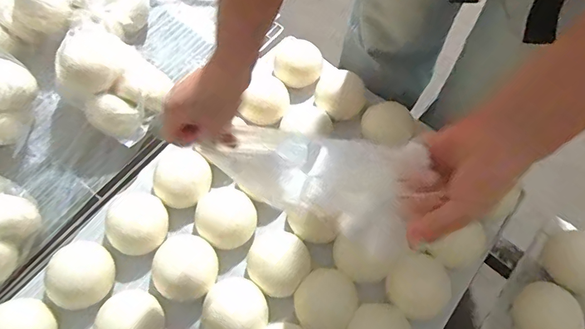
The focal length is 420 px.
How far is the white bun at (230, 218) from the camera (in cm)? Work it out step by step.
Edges: (226, 186), (226, 250)
Real size: about 9.5 cm
Apparent size = 250 - 186 = 64 px
Distance from the camera = focal length * real size / apparent size = 420 * 9.5 / 64 = 62.3 cm
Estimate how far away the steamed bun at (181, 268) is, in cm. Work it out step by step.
Edges: (185, 233), (185, 301)
Real size: about 9.6 cm
Apparent size = 301 - 233 = 68 px
Distance from the camera = focal length * real size / apparent size = 420 * 9.6 / 68 = 59.3 cm
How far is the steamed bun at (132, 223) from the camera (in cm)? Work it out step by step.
Edges: (104, 223), (168, 223)
Real size: about 9.5 cm
Apparent size = 168 - 104 = 64 px
Distance from the camera = focal length * real size / apparent size = 420 * 9.5 / 64 = 62.3 cm
